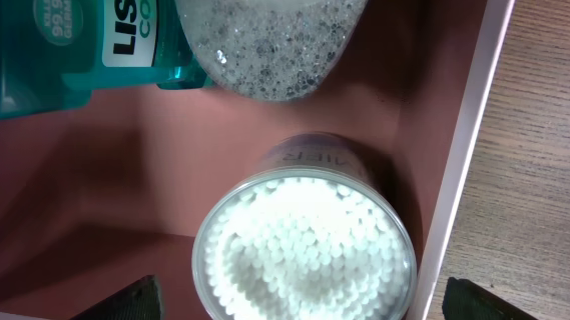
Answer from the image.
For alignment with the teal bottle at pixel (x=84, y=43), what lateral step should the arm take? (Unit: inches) Left: 2.0in
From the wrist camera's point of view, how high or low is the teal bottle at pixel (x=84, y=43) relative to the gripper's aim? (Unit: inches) Up: 2.7in
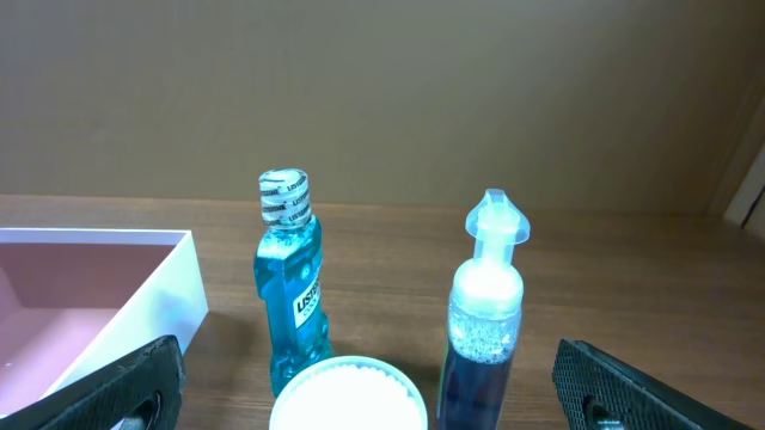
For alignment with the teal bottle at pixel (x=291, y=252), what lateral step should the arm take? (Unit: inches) Left: 2.2in
